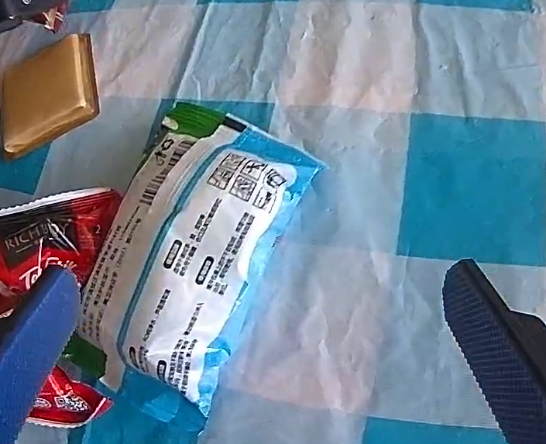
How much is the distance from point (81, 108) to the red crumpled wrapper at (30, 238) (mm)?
I get 75 mm.

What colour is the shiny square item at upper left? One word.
Gold

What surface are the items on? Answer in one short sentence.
The items are on a wrinkled blue and white checked cloth or cover.

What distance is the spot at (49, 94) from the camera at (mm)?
I'd say 217 mm.

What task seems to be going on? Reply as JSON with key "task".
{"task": "reaching toward a printed packet, perhaps to pick it up"}

